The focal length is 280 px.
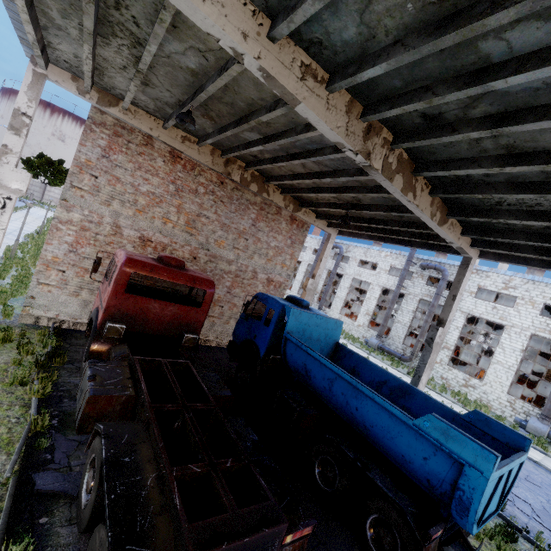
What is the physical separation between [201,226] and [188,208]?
3.04 feet

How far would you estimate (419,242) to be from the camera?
11883mm

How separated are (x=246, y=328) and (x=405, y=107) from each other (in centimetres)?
839

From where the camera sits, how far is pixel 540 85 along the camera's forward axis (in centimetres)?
379

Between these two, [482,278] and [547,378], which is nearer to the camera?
[482,278]

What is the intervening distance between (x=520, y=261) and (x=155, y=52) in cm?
1188

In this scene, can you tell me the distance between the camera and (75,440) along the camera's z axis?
5.76 metres

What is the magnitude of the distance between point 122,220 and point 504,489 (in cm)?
1305

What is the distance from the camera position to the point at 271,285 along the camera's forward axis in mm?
14875

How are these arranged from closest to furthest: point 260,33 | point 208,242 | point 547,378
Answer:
point 260,33 < point 208,242 < point 547,378

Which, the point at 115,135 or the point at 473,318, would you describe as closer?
the point at 115,135

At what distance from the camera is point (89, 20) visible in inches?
193

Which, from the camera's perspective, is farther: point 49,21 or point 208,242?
point 208,242

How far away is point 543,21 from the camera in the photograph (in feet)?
9.84

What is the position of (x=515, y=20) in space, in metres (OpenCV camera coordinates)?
(2.67, -2.84, 3.07)

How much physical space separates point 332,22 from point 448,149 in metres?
3.60

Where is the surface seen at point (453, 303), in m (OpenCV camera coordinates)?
(6.37, 1.00, 9.88)

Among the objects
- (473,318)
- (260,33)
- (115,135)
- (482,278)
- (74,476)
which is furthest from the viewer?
(473,318)

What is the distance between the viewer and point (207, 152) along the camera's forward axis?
10703mm

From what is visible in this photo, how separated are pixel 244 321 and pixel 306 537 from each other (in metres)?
7.25

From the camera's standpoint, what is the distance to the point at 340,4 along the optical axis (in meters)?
3.51

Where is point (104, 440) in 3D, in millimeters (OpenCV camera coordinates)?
(-2636, 2543, 4250)

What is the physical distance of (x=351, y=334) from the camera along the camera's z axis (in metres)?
32.0
